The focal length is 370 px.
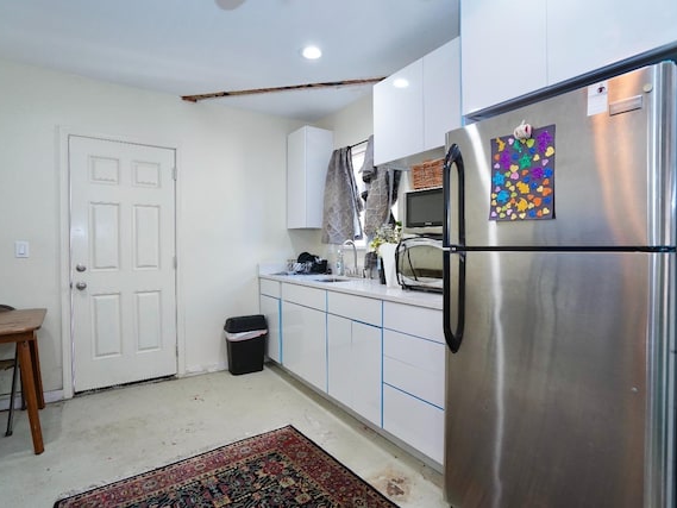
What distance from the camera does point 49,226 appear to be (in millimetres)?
2966

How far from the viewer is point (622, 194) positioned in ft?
3.58

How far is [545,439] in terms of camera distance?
4.18 feet

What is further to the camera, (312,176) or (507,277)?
(312,176)

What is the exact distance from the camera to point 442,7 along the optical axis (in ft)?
6.82

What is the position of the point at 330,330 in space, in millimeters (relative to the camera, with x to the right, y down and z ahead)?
(-59, 559, 2713)

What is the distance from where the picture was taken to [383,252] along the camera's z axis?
2.60 meters

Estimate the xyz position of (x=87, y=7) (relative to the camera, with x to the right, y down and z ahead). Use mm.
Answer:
(-1424, -1399, 2134)

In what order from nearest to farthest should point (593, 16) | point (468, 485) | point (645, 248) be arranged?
point (645, 248)
point (593, 16)
point (468, 485)

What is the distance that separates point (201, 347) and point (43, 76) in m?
2.57

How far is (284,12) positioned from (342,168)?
1.56m

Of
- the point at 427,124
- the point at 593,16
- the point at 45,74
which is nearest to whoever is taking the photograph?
the point at 593,16

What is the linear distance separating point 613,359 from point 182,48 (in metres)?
2.97

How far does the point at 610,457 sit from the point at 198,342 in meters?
3.30

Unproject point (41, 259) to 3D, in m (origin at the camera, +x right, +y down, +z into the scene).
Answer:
(-2.32, 0.05, 2.94)

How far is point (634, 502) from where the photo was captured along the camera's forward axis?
3.52ft

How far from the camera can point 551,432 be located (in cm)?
126

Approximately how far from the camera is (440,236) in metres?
2.41

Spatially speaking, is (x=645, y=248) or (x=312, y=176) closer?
(x=645, y=248)

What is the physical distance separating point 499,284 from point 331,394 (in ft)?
5.67

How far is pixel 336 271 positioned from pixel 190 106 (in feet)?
6.85

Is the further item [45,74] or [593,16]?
[45,74]

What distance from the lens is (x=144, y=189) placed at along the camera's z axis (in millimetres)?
3319
